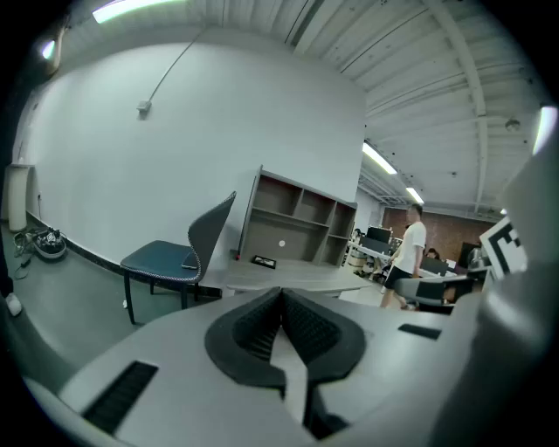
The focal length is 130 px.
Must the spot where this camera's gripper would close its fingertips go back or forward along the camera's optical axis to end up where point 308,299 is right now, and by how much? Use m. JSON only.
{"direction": "back", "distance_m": 0.027}

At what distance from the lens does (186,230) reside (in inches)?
30.76

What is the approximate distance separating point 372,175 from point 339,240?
352.3 centimetres

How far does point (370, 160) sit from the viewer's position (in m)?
2.852

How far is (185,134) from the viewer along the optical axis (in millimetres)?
679

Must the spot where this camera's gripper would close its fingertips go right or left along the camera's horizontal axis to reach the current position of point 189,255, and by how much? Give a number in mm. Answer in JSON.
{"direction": "left", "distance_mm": 491}

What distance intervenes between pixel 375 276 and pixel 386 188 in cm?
292.4

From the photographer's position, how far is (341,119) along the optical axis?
1.035 metres

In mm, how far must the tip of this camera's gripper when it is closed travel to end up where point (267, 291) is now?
21

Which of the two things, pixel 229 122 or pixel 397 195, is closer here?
pixel 229 122

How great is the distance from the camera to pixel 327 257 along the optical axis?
47.15 inches

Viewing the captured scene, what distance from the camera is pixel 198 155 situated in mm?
739

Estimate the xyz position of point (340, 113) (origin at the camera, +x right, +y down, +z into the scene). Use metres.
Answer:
(0.597, -1.088, 1.020)

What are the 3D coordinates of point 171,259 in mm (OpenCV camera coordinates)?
(-545, 184, 543)

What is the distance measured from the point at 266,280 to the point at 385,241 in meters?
3.112

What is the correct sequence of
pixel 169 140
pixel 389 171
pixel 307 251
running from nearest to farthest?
1. pixel 169 140
2. pixel 307 251
3. pixel 389 171

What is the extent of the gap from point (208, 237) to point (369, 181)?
4779 millimetres

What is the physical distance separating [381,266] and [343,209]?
111.35 inches

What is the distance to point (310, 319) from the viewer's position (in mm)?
71

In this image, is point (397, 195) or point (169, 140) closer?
point (169, 140)

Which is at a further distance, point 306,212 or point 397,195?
point 397,195

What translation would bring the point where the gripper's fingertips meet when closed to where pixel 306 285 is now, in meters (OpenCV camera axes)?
(0.136, 0.288, 0.573)

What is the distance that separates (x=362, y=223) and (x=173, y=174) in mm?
5202

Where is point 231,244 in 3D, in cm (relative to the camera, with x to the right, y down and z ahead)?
(-34.8, 14.7, 89.9)

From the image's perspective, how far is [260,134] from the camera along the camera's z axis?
84.7 centimetres

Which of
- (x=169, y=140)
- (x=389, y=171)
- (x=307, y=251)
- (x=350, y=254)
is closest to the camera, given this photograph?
(x=169, y=140)

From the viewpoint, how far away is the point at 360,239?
3083mm
